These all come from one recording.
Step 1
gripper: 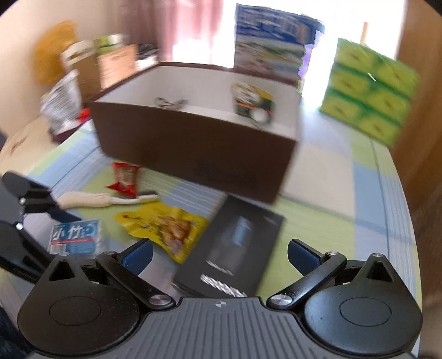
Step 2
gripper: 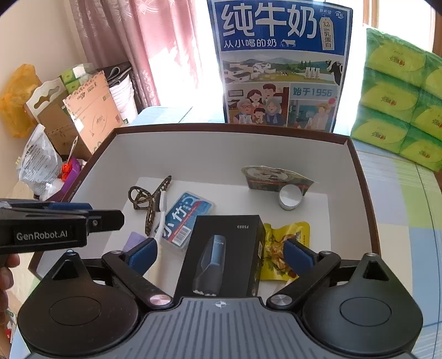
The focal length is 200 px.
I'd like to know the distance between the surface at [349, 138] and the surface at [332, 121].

~17.1 centimeters

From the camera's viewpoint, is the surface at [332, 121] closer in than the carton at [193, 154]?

no

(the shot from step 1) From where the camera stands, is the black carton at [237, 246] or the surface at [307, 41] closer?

the black carton at [237, 246]

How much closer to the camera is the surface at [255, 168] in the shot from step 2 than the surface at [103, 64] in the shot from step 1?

63.4 centimeters

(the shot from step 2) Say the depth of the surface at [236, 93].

~32.1 centimeters

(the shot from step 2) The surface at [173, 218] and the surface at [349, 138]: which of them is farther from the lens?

the surface at [173, 218]

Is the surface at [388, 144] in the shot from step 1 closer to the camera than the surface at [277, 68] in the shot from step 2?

no

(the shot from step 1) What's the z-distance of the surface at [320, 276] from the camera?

~6.8 centimeters

